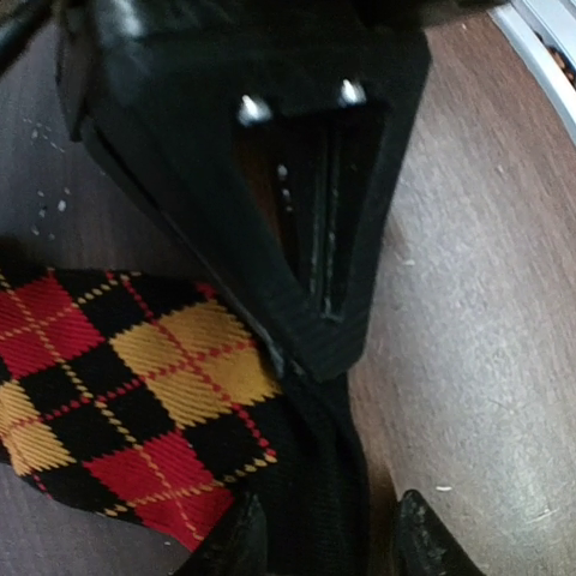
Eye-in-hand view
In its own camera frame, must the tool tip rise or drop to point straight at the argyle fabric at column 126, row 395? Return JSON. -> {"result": "up"}
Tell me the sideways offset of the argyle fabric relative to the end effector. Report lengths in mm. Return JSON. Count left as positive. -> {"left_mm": 58}
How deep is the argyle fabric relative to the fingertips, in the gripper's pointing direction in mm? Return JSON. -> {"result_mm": 21}
